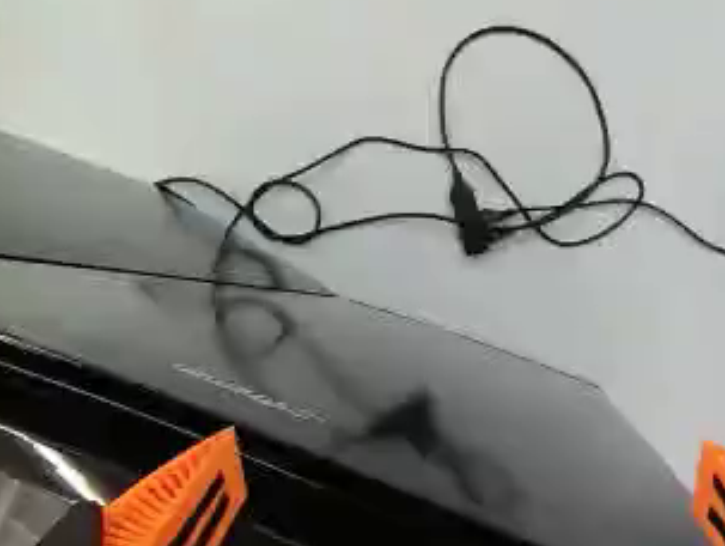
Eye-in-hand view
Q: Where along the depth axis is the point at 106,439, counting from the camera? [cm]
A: 24.0 cm
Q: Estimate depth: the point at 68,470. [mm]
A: 235 mm
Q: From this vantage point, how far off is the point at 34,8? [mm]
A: 1259 mm
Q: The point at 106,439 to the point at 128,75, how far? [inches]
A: 42.8 in
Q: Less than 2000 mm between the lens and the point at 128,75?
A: yes
